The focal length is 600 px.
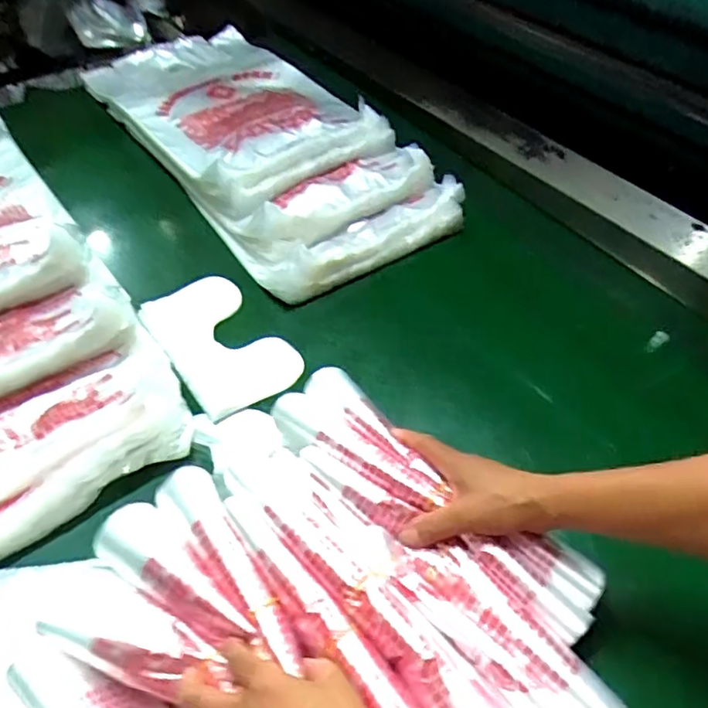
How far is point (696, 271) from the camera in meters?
0.697

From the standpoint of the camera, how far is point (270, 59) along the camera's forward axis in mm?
985

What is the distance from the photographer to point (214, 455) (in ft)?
1.921

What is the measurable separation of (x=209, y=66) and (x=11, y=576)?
854 millimetres

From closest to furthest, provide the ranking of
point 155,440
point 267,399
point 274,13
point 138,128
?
point 155,440
point 267,399
point 138,128
point 274,13

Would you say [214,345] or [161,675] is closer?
[161,675]

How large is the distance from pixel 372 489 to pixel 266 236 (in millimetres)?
364

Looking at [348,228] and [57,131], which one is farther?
[57,131]

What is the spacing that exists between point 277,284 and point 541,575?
0.432 m

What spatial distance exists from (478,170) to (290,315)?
0.340m

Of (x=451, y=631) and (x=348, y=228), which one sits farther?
(x=348, y=228)

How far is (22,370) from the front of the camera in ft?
1.960

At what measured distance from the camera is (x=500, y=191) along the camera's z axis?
80.0 cm

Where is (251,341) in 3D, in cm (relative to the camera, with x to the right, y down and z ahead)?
(-11.5, -1.4, 66.8)

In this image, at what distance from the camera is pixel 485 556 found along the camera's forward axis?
45.2 cm

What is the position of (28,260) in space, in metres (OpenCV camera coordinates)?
(-0.368, -0.106, 0.675)

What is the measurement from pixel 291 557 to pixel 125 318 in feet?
1.089

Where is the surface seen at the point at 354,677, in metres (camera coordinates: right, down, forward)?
(0.000, 0.215, 0.396)

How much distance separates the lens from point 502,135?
2.735ft

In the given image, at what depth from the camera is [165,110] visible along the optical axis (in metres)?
0.905

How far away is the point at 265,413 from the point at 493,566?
0.915 ft

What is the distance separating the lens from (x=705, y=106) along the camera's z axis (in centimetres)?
63.8

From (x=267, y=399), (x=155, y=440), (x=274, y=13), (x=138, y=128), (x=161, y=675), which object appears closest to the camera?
(x=161, y=675)
